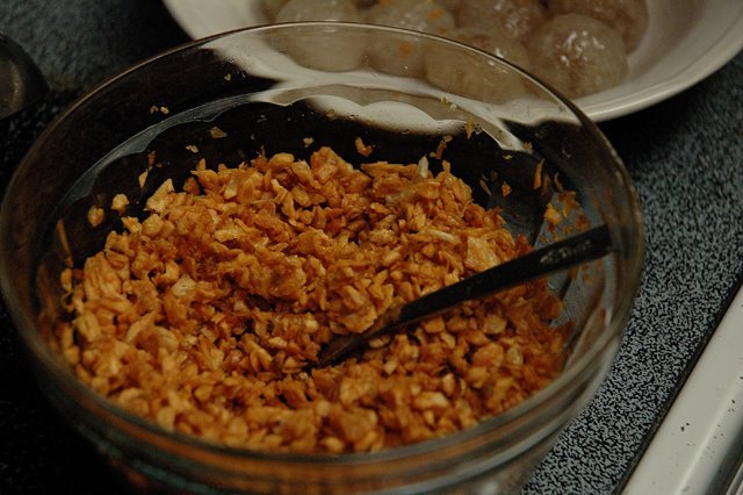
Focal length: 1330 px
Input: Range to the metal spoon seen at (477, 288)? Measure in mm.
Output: 398mm
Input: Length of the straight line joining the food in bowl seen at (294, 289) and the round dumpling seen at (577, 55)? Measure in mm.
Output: 178mm
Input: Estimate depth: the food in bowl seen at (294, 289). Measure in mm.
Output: 427mm
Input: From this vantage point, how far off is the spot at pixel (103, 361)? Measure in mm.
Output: 395mm
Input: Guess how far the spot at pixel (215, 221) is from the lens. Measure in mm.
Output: 445mm
